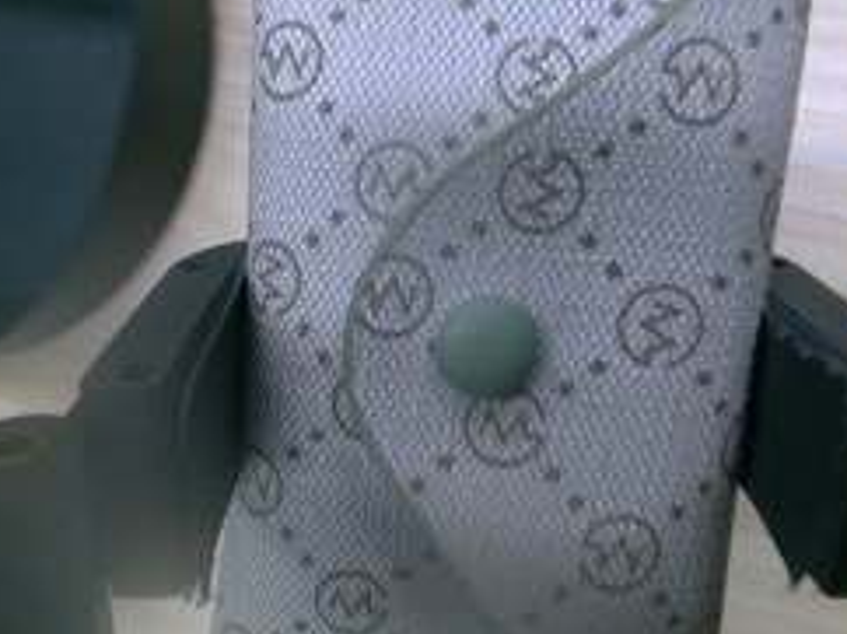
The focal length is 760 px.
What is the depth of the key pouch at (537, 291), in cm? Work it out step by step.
Real size ≈ 4.7 cm
Edge pixels: (251, 273), (758, 306)
Size in the image = √((758 − 251)² + (306 − 273)²) = 508 px
Depth = focal length × real size / size in the image = 760 × 4.7 / 508 = 7.0 cm
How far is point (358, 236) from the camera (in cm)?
6.9
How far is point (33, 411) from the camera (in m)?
0.186
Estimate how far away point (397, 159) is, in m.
0.068
